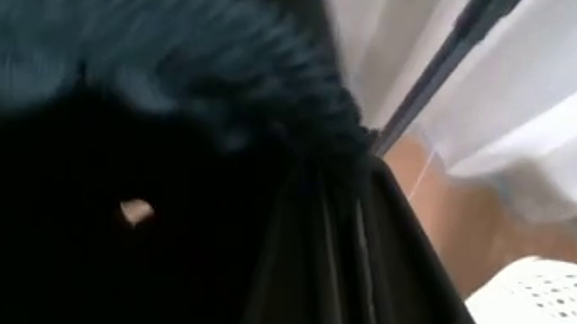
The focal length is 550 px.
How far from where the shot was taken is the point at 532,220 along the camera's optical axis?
1.161 metres

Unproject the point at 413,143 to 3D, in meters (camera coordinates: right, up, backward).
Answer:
(0.282, 0.041, -1.238)

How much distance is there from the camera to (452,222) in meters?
1.193

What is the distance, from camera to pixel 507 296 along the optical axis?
109.0 centimetres

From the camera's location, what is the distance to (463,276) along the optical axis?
1.160m

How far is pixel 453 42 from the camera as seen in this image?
1.478ft

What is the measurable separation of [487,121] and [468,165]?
0.532ft

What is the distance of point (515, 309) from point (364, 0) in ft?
2.272

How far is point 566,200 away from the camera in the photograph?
3.322ft

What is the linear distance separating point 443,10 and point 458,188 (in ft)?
1.880

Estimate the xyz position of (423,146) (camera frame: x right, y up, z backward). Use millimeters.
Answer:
(305, 33, -1239)

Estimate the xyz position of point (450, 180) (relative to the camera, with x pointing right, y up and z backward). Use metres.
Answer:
(0.362, -0.042, -1.222)

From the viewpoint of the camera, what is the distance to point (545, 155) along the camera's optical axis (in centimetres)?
100.8

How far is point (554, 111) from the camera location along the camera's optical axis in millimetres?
796

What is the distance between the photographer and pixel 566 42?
0.716 m
